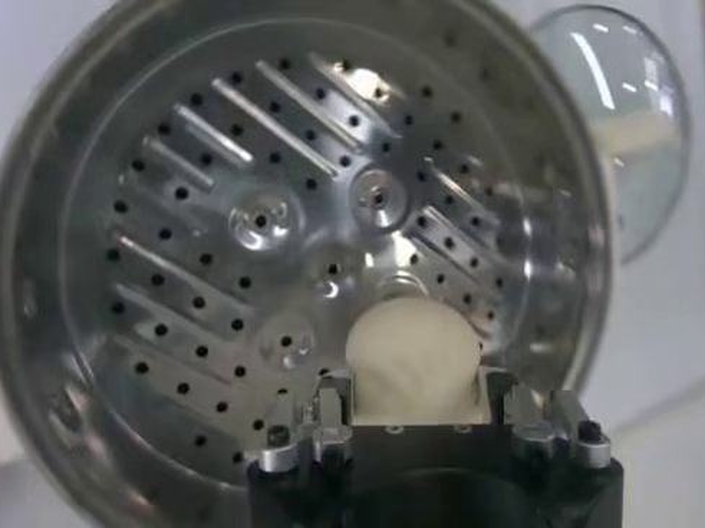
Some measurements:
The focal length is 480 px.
proximity winner the surface at x=685, y=73 vs the perforated tray near x=277, y=271: perforated tray near x=277, y=271
proximity winner the surface at x=200, y=53 vs the surface at x=519, y=158: surface at x=200, y=53
depth of the surface at x=409, y=200 (cm): 29.3
distance from camera to the surface at x=428, y=75 (cm): 27.9
the surface at x=526, y=149 depth value (cm): 28.3
estimated depth of the surface at x=322, y=39 (cm): 26.2
distance between the perforated tray near x=277, y=271 and the surface at x=685, y=73 (cm): 54.1
real distance the surface at x=322, y=39 to the surface at x=519, y=158 (cm): 13.6
